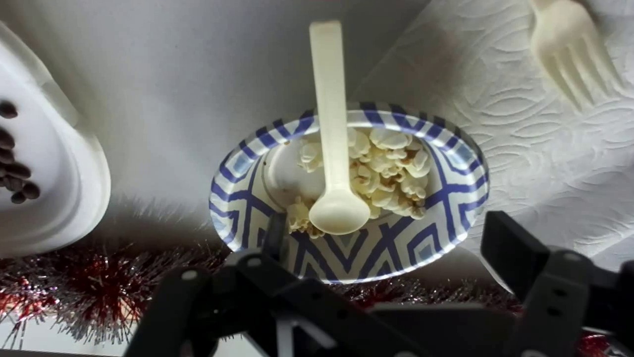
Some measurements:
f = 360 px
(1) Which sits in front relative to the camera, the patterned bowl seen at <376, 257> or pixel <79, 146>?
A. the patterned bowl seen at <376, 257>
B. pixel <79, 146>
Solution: B.
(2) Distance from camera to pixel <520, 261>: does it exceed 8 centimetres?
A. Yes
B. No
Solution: A.
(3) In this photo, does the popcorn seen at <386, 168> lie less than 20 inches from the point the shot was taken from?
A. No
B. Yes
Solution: B.
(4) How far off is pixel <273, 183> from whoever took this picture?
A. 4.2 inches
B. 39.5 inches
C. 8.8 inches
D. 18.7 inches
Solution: C.
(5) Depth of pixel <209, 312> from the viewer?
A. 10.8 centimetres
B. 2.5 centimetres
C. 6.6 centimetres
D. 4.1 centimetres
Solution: A.
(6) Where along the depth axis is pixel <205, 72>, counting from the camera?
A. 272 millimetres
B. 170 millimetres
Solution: B.
